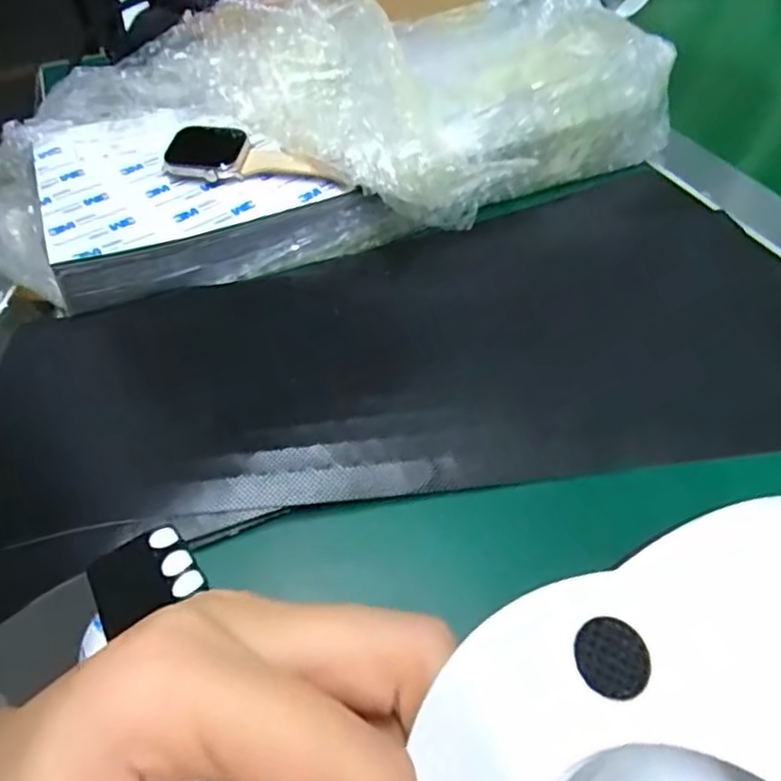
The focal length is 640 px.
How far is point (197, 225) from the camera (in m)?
0.329
